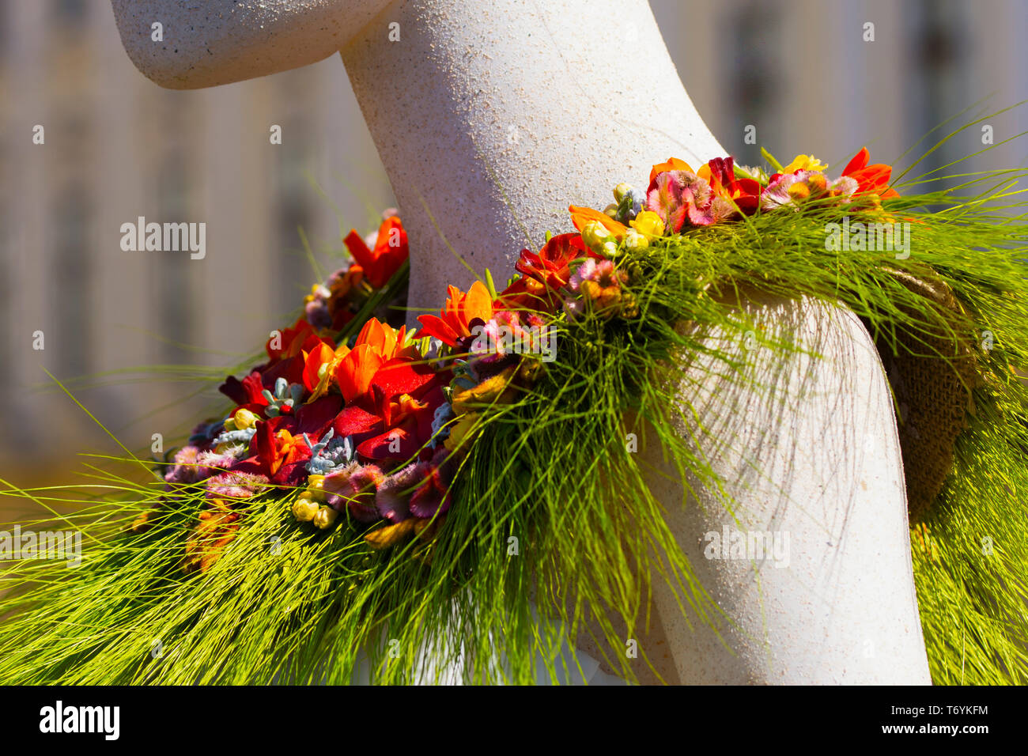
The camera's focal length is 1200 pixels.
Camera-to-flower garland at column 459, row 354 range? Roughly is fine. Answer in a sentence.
That's 567 mm.
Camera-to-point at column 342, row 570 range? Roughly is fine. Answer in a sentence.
That's 580 mm.
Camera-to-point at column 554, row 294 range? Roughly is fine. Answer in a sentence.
That's 557 mm.
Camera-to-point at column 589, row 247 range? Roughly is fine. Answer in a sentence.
That's 562 mm.
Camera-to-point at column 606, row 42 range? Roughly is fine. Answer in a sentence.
That's 616 mm.
